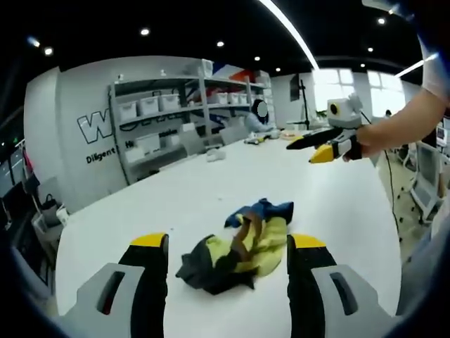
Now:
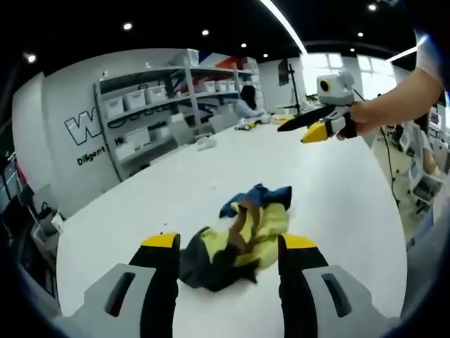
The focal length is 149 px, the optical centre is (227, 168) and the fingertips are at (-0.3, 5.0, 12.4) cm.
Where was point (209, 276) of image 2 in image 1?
[210, 279]
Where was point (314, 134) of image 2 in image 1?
[321, 156]
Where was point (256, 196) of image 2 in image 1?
[259, 210]
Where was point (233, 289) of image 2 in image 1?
[232, 293]
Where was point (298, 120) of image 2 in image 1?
[307, 140]
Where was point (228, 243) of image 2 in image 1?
[231, 250]
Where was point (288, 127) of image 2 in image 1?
[297, 146]
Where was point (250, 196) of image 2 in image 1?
[254, 209]
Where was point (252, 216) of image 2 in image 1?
[254, 227]
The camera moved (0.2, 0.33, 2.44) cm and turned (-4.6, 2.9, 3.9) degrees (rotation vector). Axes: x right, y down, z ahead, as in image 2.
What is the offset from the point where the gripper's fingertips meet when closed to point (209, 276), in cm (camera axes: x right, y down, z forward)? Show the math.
Match in image 1: (210, 279)
Lens distortion: too large to triangulate
Depth ≈ 17.0 cm
Right of the camera ≈ -2.6 cm
Down from the camera ≈ 15.4 cm
Offset = (right, down, depth) - fingertips = (-2.6, 15.4, 17.0) - (-0.3, 5.0, 12.4) = (-2.3, 10.4, 4.6) cm
Between the fingers? no
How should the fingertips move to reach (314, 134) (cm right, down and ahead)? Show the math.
Match in image 1: (321, 156)
Lens distortion: too large to triangulate
Depth ≈ 21.1 cm
Right of the camera ≈ 14.3 cm
Down from the camera ≈ -5.5 cm
Offset = (right, down, depth) - fingertips = (14.3, -5.5, 21.1) - (-0.3, 5.0, 12.4) = (14.6, -10.5, 8.7) cm
Between the fingers? no
